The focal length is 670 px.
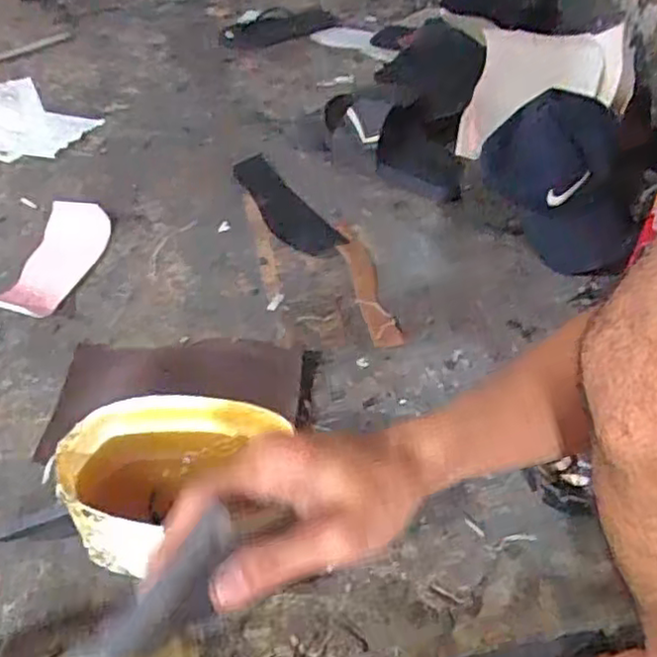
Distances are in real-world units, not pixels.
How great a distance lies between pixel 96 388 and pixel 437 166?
590 mm

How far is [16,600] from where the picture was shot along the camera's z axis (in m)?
0.593

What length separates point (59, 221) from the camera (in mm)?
888

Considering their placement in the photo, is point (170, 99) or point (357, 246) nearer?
point (357, 246)

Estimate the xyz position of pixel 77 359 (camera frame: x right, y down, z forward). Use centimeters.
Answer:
(-28.4, 3.5, 76.1)

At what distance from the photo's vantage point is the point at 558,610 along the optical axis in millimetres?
600

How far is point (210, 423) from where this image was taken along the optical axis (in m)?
0.610

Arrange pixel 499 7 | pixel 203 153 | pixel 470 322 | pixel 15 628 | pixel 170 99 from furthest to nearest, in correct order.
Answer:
pixel 499 7 → pixel 170 99 → pixel 203 153 → pixel 470 322 → pixel 15 628

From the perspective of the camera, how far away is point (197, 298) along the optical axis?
2.762ft

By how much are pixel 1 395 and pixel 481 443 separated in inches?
22.48

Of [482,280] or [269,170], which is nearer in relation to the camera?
[482,280]

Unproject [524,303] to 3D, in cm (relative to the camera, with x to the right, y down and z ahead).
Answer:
(25.4, -3.3, 87.0)

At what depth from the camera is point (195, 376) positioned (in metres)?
0.770

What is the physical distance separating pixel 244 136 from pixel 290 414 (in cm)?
53.7

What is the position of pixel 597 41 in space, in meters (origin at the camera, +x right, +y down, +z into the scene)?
(0.425, -0.455, 1.064)

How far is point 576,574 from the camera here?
62.1cm

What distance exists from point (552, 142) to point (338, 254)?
0.335 m

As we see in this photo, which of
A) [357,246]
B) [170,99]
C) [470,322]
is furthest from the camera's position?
[170,99]

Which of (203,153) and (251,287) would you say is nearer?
(251,287)

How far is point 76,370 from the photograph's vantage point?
0.757 m

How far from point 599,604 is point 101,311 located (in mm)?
614

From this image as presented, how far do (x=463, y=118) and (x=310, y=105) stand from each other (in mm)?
282

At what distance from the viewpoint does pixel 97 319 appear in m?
0.796
